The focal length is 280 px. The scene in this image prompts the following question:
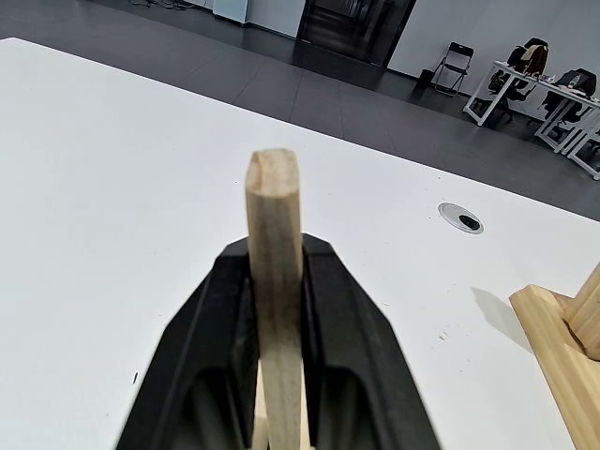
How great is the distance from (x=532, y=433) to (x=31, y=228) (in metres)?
0.385

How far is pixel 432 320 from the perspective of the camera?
0.245 metres

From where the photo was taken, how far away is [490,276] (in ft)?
1.037

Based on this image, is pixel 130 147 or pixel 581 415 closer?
pixel 581 415

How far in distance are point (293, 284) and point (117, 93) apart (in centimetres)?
47.2

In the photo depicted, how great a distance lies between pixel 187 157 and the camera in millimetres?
330

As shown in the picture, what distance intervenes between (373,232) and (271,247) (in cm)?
26.9

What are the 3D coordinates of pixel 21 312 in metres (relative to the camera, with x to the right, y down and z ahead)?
(-0.164, 0.045, 0.165)

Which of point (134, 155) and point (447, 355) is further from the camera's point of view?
point (134, 155)

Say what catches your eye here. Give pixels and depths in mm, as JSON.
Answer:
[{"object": "thin wooden stick", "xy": [273, 281], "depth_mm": 69}]

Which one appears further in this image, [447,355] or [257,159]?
[447,355]

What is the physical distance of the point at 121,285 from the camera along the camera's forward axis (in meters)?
0.194

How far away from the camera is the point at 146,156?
0.313m

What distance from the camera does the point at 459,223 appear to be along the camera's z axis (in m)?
0.386

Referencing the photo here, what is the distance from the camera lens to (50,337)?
16.0 cm

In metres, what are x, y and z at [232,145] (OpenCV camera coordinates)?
(-0.088, -0.122, 0.378)

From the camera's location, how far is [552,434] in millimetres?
195

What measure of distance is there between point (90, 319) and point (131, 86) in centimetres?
39.8
